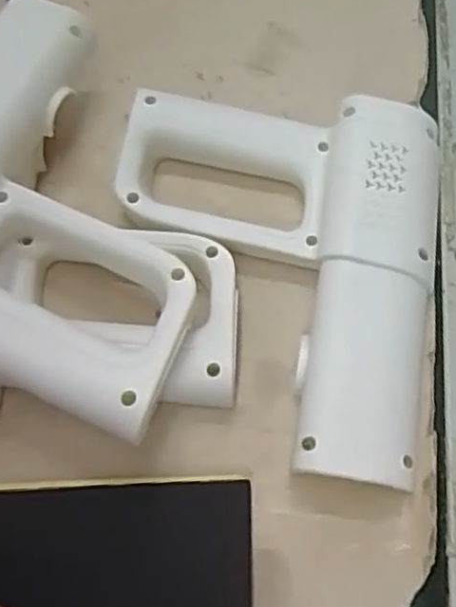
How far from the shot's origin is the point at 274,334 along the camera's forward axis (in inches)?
14.25

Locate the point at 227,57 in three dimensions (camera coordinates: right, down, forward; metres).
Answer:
(0.000, -0.159, 0.422)

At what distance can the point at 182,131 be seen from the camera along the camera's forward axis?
386mm

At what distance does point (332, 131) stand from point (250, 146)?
0.159 ft

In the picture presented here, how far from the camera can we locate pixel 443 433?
0.353 meters

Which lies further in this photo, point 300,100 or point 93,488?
point 300,100

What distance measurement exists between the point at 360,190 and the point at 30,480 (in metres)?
0.222

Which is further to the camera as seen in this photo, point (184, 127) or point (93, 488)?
point (184, 127)

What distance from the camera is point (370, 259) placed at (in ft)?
1.148

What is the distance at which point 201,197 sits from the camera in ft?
1.340

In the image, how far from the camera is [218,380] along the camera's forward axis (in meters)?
0.350

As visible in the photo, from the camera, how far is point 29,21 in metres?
0.383

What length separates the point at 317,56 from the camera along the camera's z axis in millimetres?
418

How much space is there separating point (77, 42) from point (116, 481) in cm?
23.8

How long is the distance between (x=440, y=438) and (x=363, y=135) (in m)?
0.167

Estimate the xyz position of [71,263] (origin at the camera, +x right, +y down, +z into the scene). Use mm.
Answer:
(-85, -24, 386)

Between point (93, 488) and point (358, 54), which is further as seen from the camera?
point (358, 54)

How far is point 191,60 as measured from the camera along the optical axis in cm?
42.2

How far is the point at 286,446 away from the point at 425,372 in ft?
0.261

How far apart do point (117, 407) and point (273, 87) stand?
221 millimetres

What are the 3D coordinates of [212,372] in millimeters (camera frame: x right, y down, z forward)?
(-7, 32, 346)
